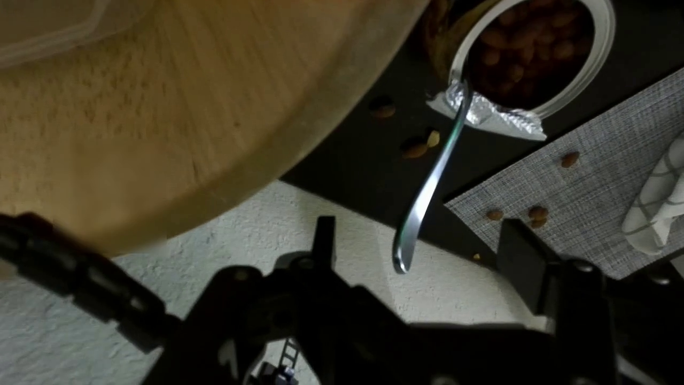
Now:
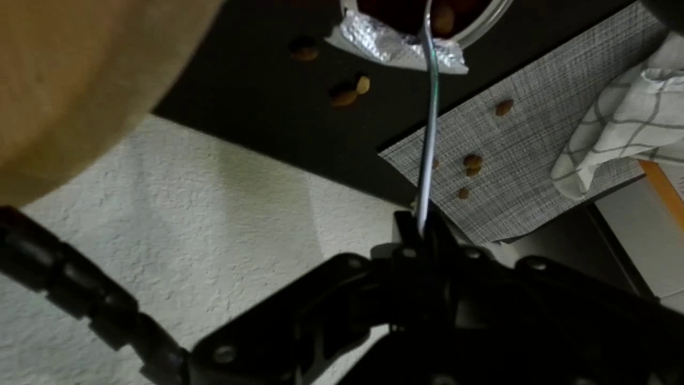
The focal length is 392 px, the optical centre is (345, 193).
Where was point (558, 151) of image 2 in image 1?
[628, 203]
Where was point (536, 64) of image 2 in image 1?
[601, 118]
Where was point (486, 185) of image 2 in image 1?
[552, 239]
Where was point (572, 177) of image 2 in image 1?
[646, 231]
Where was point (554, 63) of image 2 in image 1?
[620, 117]
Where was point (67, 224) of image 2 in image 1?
[182, 257]
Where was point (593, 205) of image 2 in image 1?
[670, 265]
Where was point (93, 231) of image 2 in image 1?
[202, 265]
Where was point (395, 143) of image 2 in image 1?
[461, 193]
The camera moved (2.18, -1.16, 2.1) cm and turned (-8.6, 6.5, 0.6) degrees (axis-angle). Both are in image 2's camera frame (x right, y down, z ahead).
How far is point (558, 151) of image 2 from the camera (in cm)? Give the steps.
Match in image 1: (628, 203)
Lens distortion: small
Corrected for the turn = (628, 203) rotated by (8.6, -6.5, -0.6) degrees = (567, 143)
Parallax in x = 567 − 558 = 9 px, too small to triangulate
Depth by eye ≈ 43.0 cm
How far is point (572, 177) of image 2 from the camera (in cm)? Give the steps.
Match in image 1: (646, 231)
Lens distortion: small
Corrected for the turn = (646, 231) rotated by (8.6, -6.5, -0.6) degrees = (580, 169)
Parallax in x = 580 − 572 = 8 px, too small to triangulate
Depth by eye ≈ 43.3 cm
